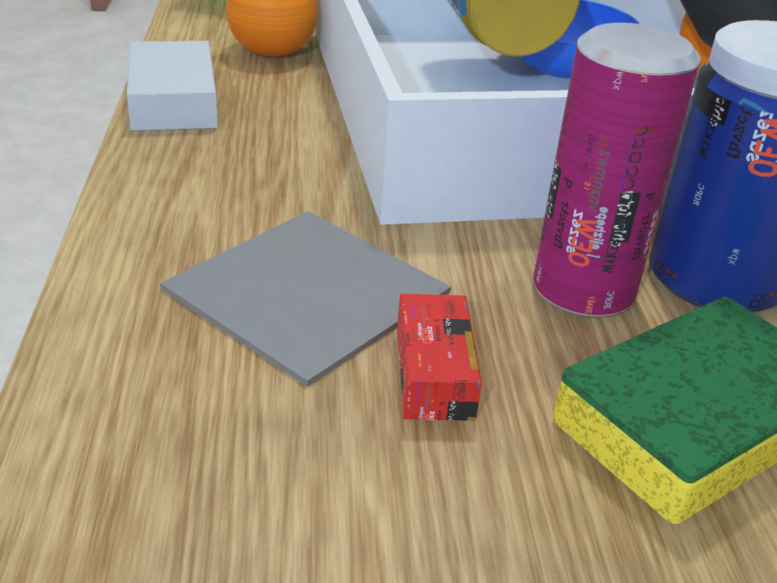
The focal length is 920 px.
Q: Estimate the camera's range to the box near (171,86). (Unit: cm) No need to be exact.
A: 59
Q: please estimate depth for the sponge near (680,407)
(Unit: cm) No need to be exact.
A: 36
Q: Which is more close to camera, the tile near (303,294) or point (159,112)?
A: tile near (303,294)
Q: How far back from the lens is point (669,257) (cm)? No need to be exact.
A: 47
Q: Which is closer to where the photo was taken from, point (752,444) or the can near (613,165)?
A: point (752,444)
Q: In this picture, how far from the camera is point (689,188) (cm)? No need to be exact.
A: 44
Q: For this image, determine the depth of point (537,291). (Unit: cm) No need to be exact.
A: 47
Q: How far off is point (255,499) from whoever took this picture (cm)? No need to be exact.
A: 35
